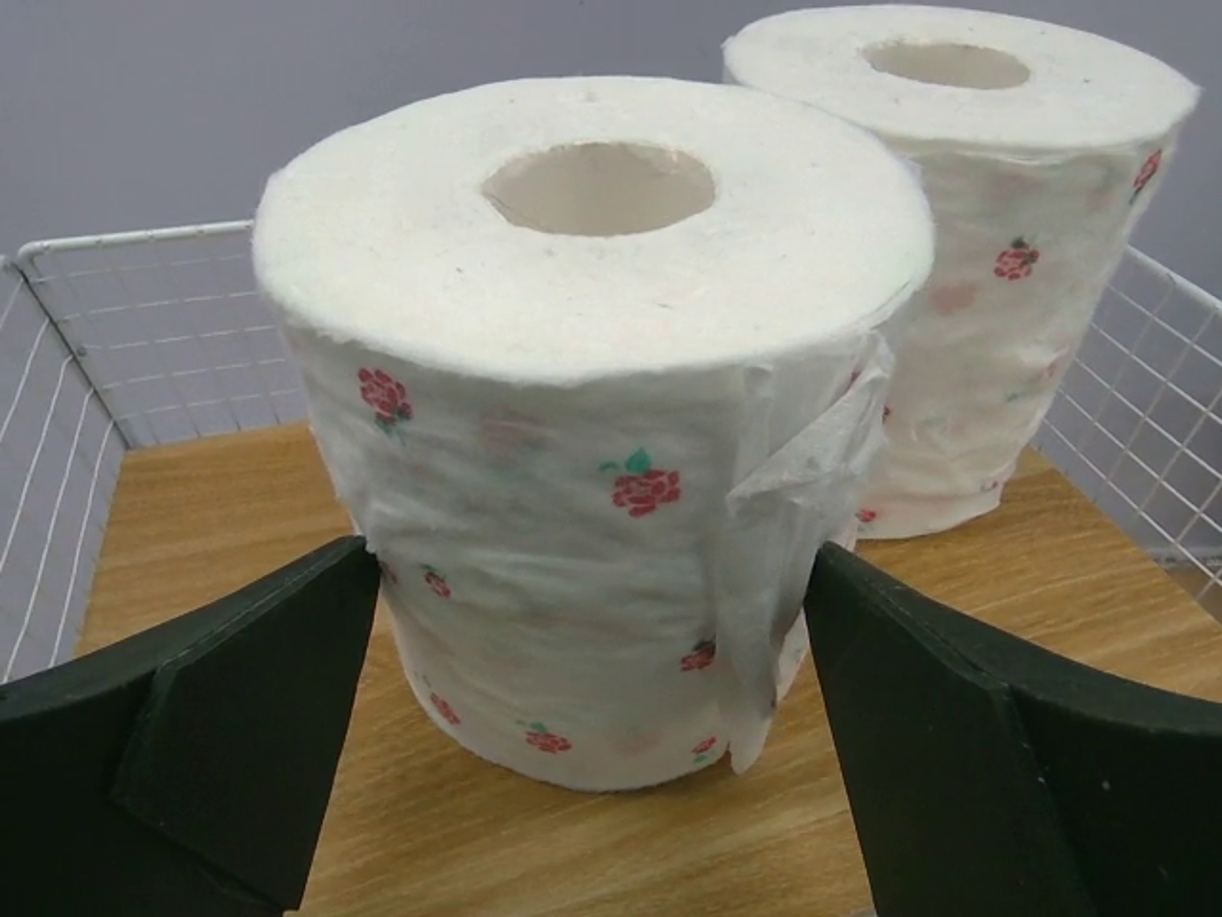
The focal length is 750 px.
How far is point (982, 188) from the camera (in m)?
0.147
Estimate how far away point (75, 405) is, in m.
0.224
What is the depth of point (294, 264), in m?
0.091
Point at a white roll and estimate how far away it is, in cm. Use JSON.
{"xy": [583, 310], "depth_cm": 8.6}
